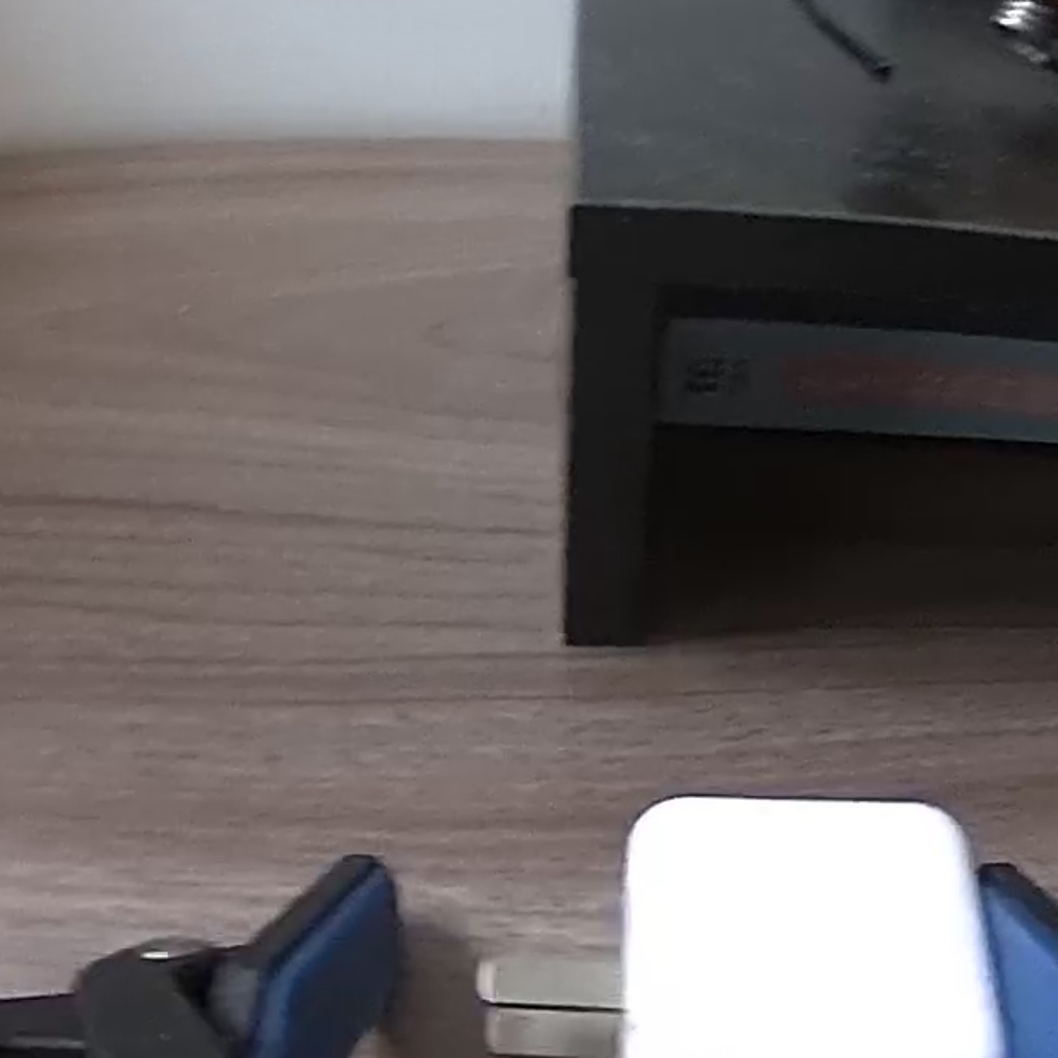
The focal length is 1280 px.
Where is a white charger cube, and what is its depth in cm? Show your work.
Location: (802, 988)
Edges: (620, 993), (997, 993)
Size in pixels = 997 - 620 = 377 px
Real size: about 3.9 cm
Depth = focal length * real size / size in pixels = 1280 * 3.9 / 377 = 13.2 cm
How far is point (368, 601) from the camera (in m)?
0.207
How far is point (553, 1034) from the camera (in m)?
0.143
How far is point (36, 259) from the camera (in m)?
0.286
